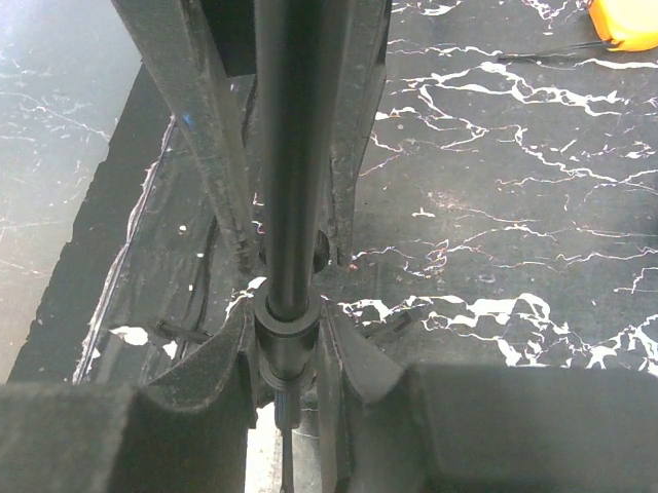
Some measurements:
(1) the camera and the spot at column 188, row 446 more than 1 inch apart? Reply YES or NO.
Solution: YES
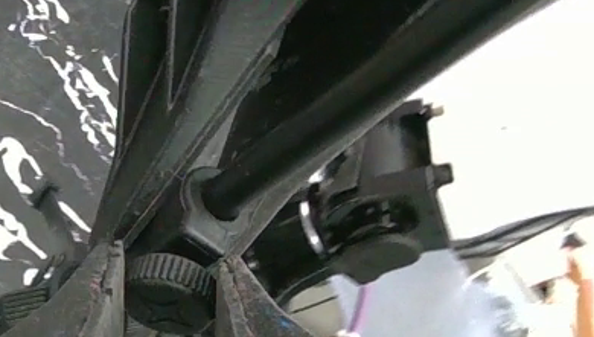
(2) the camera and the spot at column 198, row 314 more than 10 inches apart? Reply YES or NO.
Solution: NO
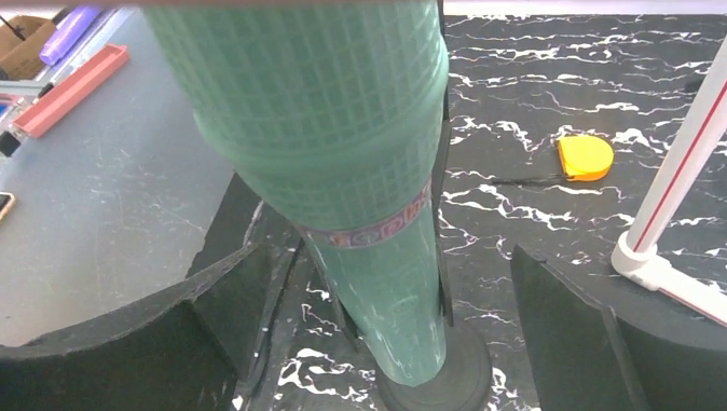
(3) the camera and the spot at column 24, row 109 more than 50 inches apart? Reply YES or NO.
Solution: NO
